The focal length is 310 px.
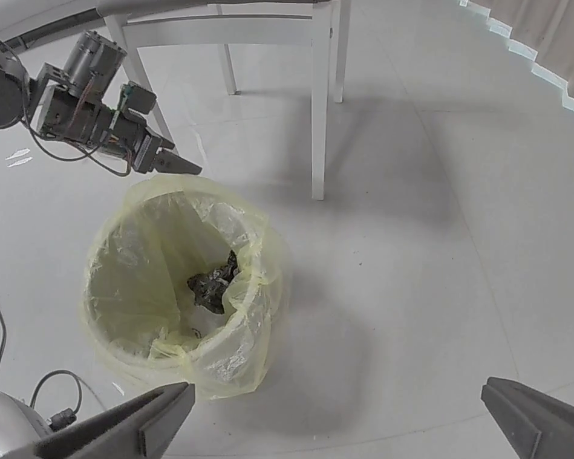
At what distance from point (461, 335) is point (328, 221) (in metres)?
0.35

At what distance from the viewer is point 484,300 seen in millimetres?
531

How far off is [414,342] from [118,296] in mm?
472

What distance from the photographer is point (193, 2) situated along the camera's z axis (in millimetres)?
361

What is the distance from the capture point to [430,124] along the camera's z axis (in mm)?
809

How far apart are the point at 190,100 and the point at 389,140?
2.060 ft

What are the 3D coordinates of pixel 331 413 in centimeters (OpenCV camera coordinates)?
(6.5, 30.0, 46.4)

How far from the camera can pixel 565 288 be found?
1.688 ft

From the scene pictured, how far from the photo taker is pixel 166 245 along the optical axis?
17.82 inches

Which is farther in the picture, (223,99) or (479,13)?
(479,13)

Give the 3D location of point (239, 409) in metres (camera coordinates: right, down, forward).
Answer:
(-0.085, 0.296, 0.481)

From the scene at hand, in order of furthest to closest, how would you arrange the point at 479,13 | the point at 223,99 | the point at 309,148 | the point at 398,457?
1. the point at 479,13
2. the point at 223,99
3. the point at 309,148
4. the point at 398,457

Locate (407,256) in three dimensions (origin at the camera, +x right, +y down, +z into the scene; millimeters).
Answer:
(243, 54, 602)

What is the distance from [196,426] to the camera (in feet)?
1.55

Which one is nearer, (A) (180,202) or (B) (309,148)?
(A) (180,202)

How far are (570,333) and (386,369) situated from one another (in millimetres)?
408

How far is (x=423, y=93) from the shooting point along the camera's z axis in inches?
35.23

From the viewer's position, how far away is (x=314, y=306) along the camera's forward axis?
56.8 cm

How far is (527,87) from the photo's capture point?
36.33 inches

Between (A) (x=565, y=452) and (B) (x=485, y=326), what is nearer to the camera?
(A) (x=565, y=452)

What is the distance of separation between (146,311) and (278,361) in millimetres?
240

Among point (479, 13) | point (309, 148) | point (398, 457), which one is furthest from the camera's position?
point (479, 13)

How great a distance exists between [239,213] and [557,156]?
95.7 centimetres
